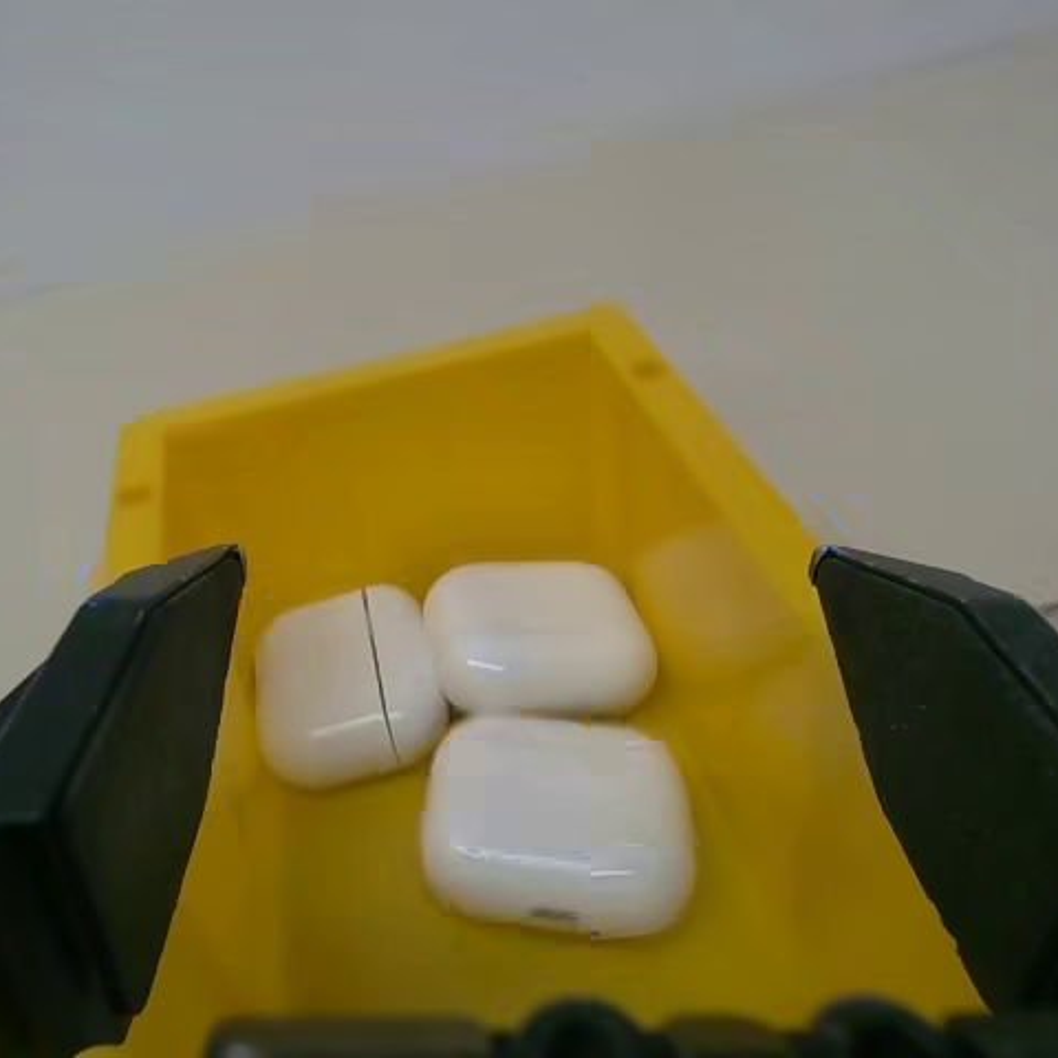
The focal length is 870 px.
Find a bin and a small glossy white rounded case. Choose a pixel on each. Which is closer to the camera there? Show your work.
Bin: at (549, 439), depth ≈ 20.6 cm
Small glossy white rounded case: at (554, 825), depth ≈ 16.1 cm
Compare the depths: 16.1 < 20.6
Closer to the camera: small glossy white rounded case
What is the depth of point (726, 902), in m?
0.164
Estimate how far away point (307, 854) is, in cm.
18.3
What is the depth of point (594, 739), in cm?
17.4
